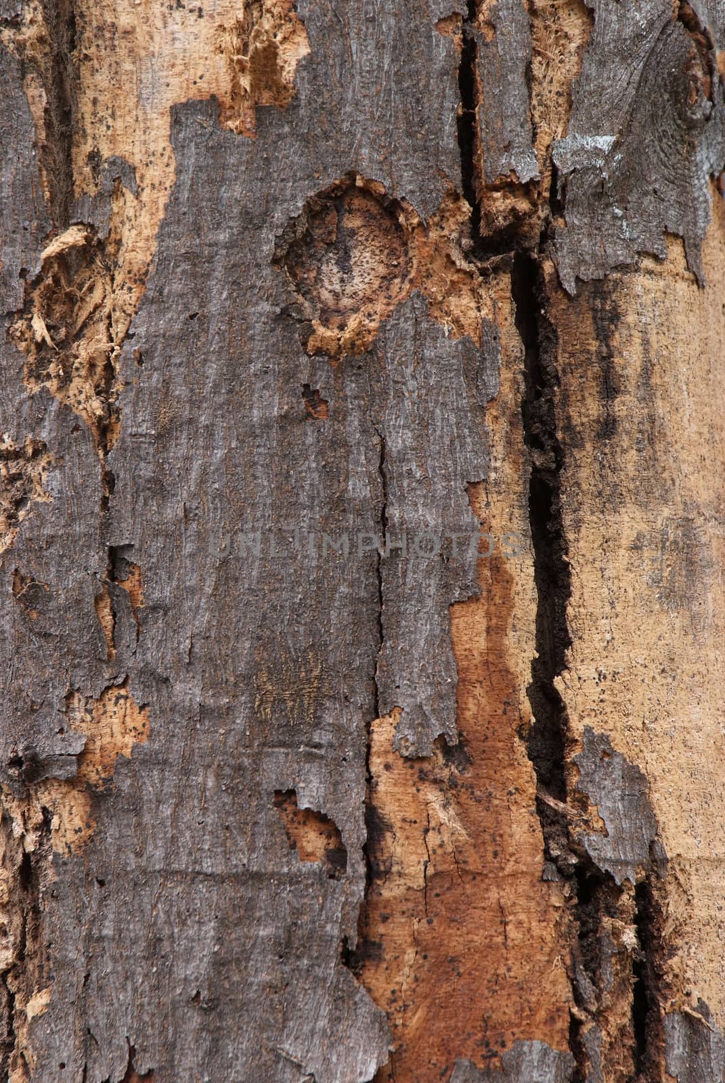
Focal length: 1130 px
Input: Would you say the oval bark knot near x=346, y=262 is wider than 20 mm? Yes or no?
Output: Yes
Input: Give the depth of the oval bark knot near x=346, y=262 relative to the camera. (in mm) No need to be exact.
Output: 409
